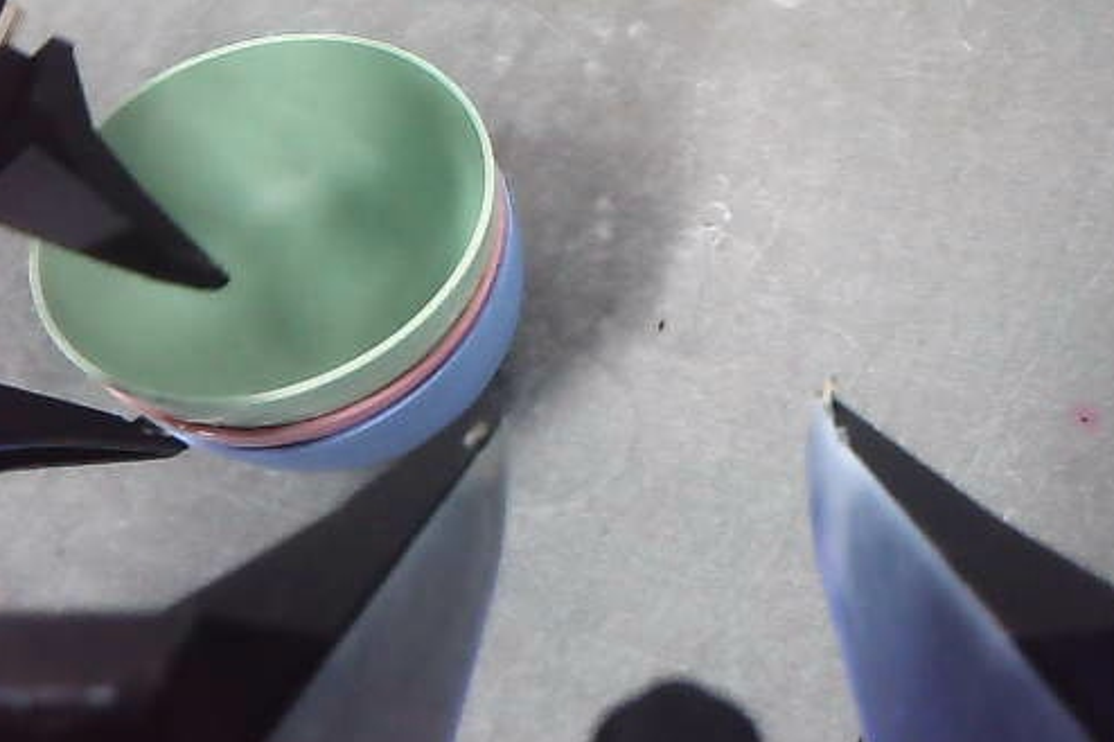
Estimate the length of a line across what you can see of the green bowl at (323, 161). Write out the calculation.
Physical size ~ 14.3 cm
Edge pixels: (175, 414), (377, 44)
Apparent size = sqrt((377 - 175)**2 + (414 - 44)**2) = 422 px
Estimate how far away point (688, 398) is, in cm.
38.5
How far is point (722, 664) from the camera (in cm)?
33.3
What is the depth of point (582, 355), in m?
0.405
